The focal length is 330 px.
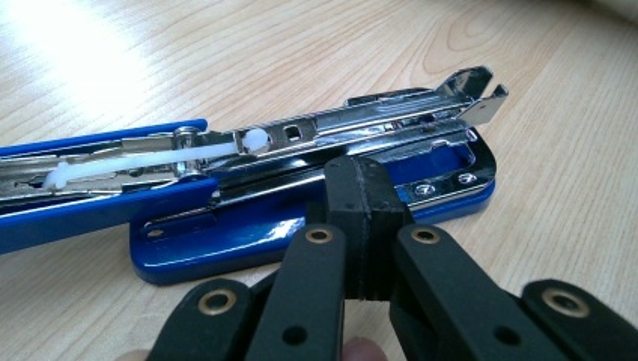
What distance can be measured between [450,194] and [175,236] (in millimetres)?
93

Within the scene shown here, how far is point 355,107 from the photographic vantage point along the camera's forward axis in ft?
0.364

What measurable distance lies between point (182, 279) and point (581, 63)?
237 millimetres

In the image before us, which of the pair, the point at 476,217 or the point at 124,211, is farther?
the point at 476,217

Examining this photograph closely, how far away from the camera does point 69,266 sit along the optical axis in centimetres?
10.5

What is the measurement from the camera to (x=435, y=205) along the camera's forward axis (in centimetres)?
11.6

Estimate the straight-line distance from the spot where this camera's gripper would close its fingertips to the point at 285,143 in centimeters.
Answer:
2.7

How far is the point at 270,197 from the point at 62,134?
0.325ft

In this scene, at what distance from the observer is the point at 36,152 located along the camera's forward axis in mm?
88

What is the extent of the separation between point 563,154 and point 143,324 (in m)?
0.183

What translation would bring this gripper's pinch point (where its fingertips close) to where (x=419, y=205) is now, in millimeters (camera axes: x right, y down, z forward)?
(25, 7, 1)

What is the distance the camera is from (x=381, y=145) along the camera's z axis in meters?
0.108

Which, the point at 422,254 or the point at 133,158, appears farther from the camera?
the point at 133,158

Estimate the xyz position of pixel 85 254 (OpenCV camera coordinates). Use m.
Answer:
(-0.078, 0.025, 0.108)

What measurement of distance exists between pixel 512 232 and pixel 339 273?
0.319ft

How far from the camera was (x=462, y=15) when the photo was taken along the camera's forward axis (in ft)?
0.692

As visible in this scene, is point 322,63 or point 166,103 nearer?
point 166,103

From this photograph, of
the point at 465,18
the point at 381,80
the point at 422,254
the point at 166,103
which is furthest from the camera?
the point at 465,18

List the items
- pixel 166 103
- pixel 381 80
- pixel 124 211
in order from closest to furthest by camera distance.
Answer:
pixel 124 211 < pixel 166 103 < pixel 381 80

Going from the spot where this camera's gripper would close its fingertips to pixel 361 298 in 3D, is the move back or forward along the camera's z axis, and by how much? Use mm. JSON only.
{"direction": "back", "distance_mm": 33}

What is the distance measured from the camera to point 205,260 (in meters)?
0.100

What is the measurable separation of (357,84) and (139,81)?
106 mm

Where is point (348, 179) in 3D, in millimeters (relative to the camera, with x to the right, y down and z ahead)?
(7, 0, 84)

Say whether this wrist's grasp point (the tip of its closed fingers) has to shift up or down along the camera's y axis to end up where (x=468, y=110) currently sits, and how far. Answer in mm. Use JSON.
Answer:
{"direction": "up", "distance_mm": 26}

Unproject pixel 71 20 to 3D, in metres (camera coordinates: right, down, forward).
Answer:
(-0.136, -0.088, 0.178)

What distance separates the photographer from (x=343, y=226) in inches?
2.96

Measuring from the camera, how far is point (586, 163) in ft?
0.485
